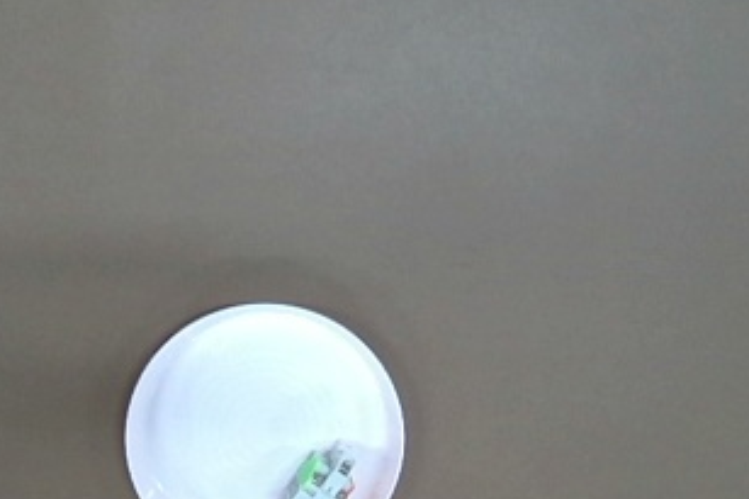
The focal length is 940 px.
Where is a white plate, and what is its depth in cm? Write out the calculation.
Location: (254, 385)
Edge pixels: (127, 439), (402, 439)
Size in the image = 402 - 127 = 275 px
Physical size: about 18.3 cm
Depth = focal length * physical size / size in the image = 940 * 18.3 / 275 = 62.6 cm
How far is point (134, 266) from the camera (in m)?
0.622
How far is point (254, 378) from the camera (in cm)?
62.8
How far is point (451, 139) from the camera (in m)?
0.610
